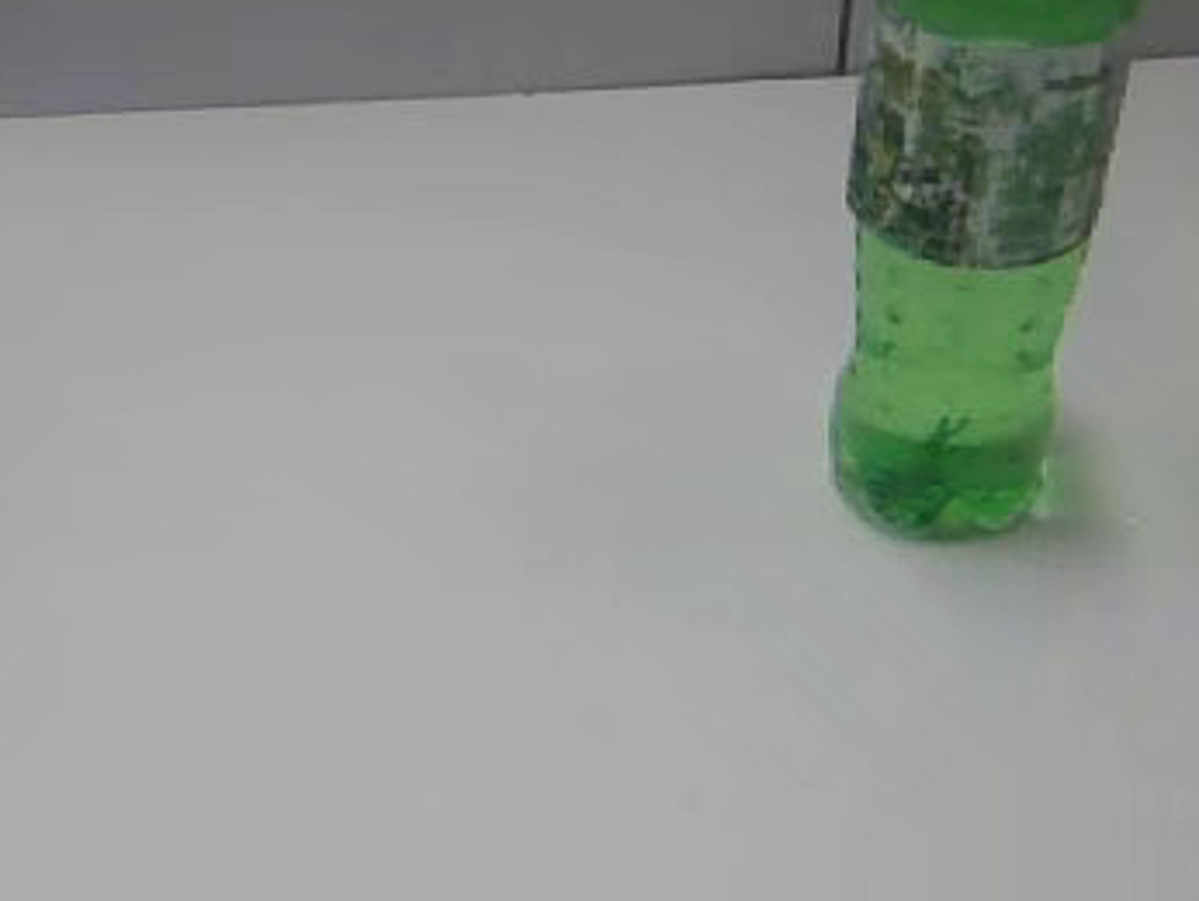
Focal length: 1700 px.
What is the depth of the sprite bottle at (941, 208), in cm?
39.7
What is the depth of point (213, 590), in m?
0.468
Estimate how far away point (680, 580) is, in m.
0.468
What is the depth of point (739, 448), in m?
0.506
